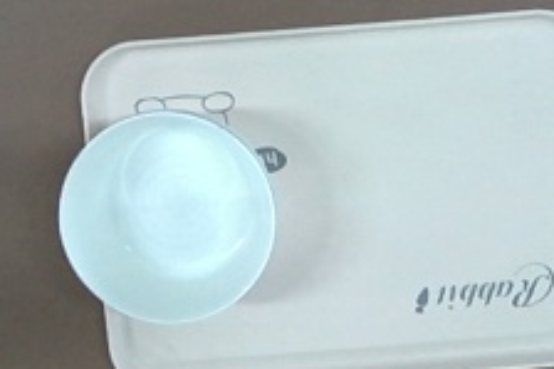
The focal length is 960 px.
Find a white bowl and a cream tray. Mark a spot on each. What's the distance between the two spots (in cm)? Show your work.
White bowl: at (171, 216), depth ≈ 56.9 cm
Cream tray: at (498, 154), depth ≈ 58.0 cm
Offset across the image ≈ 19.9 cm
Depth offset = 58.0 - 56.9 = 1.1 cm
Distance = sqrt(offset across the image^2 + depth offset^2) = sqrt(19.9^2 + 1.1^2) = 19.9 cm
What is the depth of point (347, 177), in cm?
58.2
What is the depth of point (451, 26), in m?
0.571
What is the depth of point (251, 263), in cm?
54.2
